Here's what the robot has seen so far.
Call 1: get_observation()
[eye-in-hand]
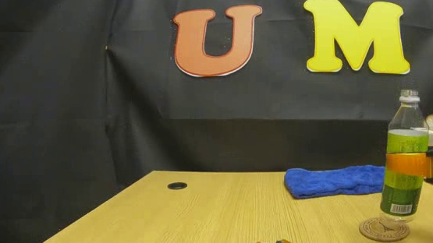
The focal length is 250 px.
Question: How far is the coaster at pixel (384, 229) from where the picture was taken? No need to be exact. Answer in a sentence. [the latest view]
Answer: It's 0.30 m away.

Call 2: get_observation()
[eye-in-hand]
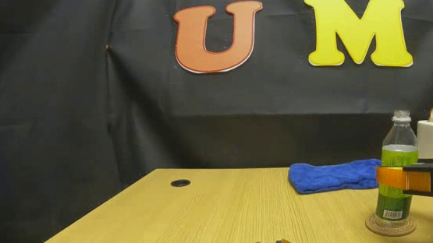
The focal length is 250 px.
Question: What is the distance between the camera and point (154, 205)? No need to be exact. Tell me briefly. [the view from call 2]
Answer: 0.49 m or so.

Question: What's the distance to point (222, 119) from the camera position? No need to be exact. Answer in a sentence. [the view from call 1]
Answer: It's 0.77 m away.

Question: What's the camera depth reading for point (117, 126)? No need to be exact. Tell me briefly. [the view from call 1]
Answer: Somewhere near 0.87 m.

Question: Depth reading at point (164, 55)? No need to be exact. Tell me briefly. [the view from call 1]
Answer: Around 0.84 m.

